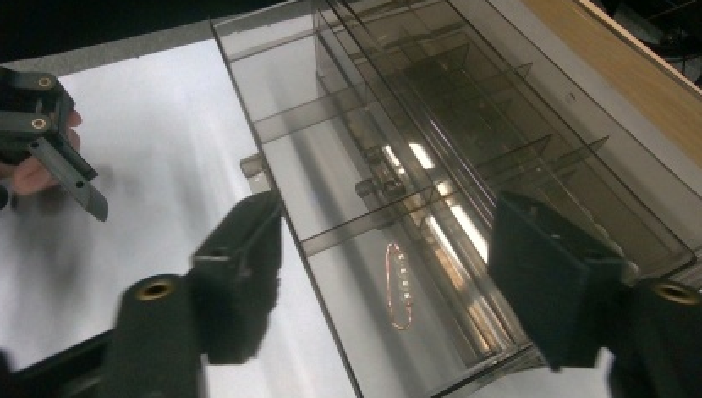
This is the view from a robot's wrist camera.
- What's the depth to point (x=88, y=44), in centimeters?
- I'd say 123.7 cm.
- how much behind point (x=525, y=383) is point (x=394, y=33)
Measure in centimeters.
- Roughly 5.2 cm.
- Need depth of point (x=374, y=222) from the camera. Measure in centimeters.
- 16.9 cm or so.
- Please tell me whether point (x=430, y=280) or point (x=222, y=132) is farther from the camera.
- Farther: point (x=222, y=132)
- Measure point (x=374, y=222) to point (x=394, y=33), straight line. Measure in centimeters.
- That's roughly 15.5 cm.
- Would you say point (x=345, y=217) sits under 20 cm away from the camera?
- nope
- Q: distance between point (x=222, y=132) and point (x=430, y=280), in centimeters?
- That's roughly 19.4 cm.
